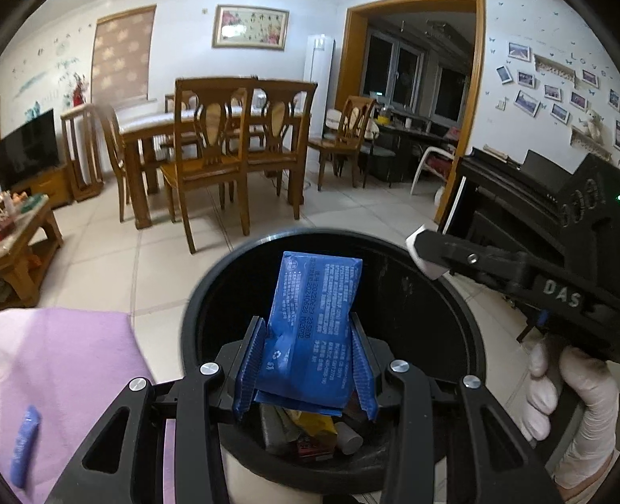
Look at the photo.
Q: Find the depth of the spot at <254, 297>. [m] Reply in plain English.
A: 0.25m from the camera.
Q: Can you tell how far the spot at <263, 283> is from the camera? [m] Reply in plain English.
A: Maybe 0.26m.
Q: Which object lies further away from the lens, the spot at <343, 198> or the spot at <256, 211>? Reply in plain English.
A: The spot at <343, 198> is farther.
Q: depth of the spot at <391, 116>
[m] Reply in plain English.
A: Looks like 2.75m.
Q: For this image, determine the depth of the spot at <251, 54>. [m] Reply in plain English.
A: I'd say 2.34m.
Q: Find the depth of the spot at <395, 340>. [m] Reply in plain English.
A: 0.29m or so.
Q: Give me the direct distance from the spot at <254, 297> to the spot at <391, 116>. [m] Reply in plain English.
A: Best guess: 3.28m.
